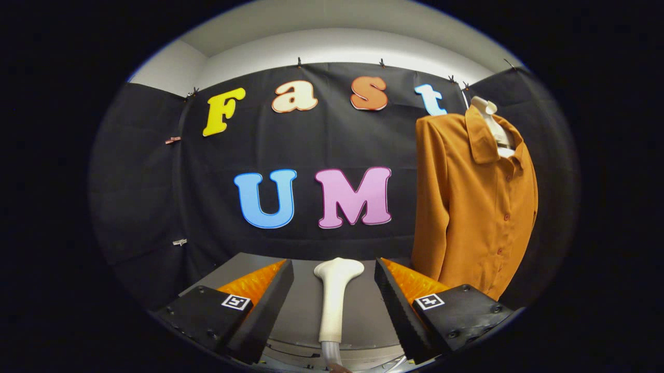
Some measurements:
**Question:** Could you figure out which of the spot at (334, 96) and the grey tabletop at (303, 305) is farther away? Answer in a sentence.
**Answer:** I think the spot at (334, 96).

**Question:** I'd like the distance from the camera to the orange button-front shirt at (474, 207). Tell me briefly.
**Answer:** About 241 millimetres from the camera.

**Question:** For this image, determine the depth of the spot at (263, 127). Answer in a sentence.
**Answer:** It's roughly 731 millimetres from the lens.

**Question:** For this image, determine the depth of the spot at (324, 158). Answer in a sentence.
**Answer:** Its depth is about 766 millimetres.

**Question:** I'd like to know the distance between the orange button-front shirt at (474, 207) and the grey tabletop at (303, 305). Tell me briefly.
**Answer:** Looks like 406 millimetres.

